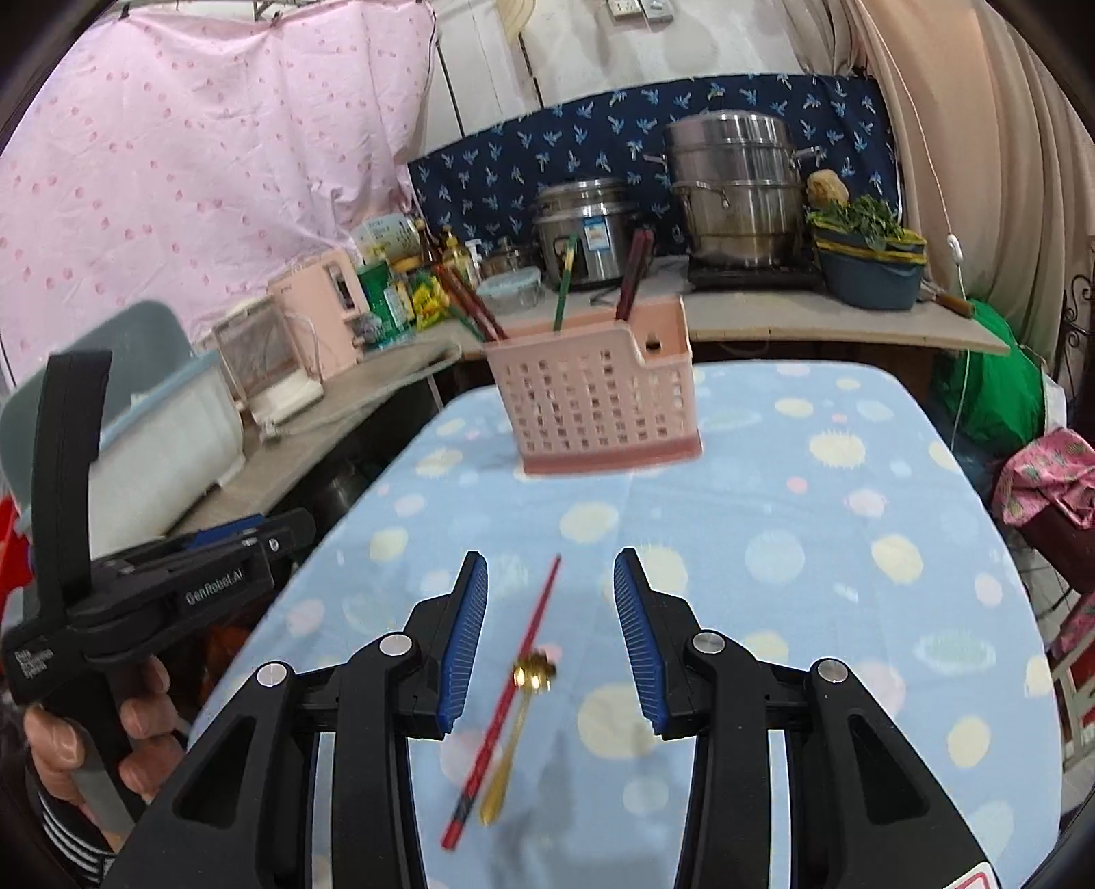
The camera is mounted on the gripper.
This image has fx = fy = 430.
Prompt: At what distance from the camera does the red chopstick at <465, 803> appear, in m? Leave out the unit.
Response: 0.18

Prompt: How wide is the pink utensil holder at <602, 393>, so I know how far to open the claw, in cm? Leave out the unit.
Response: 18

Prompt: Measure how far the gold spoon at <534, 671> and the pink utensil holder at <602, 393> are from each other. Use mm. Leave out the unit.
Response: 240

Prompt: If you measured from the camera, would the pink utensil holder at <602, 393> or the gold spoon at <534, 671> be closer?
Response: gold spoon

